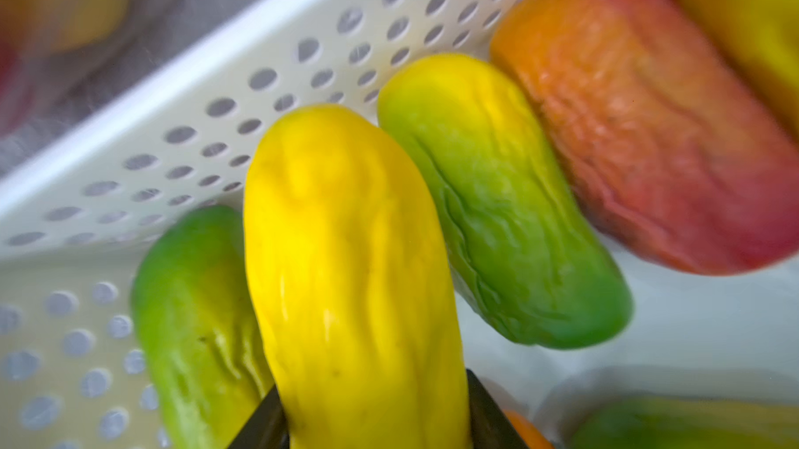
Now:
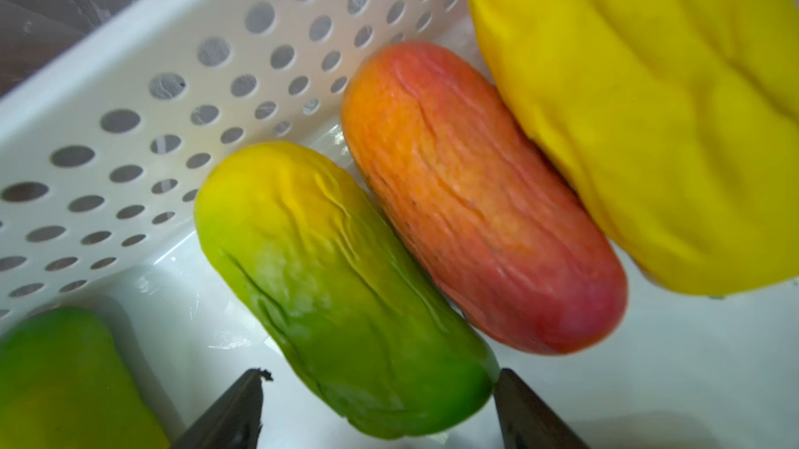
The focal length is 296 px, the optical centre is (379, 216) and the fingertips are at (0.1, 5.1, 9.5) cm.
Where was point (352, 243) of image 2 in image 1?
[540, 155]
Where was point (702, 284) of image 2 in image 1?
out of view
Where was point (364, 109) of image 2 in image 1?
[554, 29]
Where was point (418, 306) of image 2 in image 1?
[585, 230]
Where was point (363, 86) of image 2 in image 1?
[551, 8]
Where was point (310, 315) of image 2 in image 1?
[492, 210]
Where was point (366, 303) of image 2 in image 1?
[545, 211]
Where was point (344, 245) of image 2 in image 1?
[534, 154]
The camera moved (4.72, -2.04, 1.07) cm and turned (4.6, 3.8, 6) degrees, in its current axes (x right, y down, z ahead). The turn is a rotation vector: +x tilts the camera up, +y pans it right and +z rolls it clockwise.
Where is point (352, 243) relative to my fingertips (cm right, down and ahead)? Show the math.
In image 1: (540, 155)
Lens distortion: small
Without the rotation = (540, 155) rotated by (-4.6, -3.8, -6) degrees = (508, 166)
Parallax in x = 508 − 352 = 156 px
Pixels from centre = 508 − 379 = 129 px
Depth = (focal length × move right − pixels from centre × move ahead) / parallax = (296 × 4.72 − 129 × 1.07) / 156 = (1397.12 − 138.03) / 156 = 1259.09 / 156 = 8.1 cm
Right of the camera = (x − centre x) × depth / focal length = (352 − 379) × 8.1 / 296 = -0.7 cm
Down from the camera = (y − centre y) × depth / focal length = (243 − 216) × 8.1 / 296 = 0.7 cm
Offset = (right, down, depth) − fingertips = (-0.7, 0.7, 8.1) − (0.1, 5.1, 9.5) = (-0.8, -4.4, -1.4) cm
If I closed now, would that point be between the fingertips? no
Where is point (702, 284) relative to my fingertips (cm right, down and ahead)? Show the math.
In image 1: out of view, so can't triangulate
Depth ≈ 7.6 cm
Right of the camera = (x − centre x) × depth / focal length = (702 − 379) × 7.6 / 296 = 8.3 cm
Down from the camera = (y − centre y) × depth / focal length = (284 − 216) × 7.6 / 296 = 1.7 cm
Offset = (right, down, depth) − fingertips = (8.3, 1.7, 7.6) − (0.1, 5.1, 9.5) = (8.2, -3.4, -1.9) cm
If I closed now, would that point be between the fingertips? no
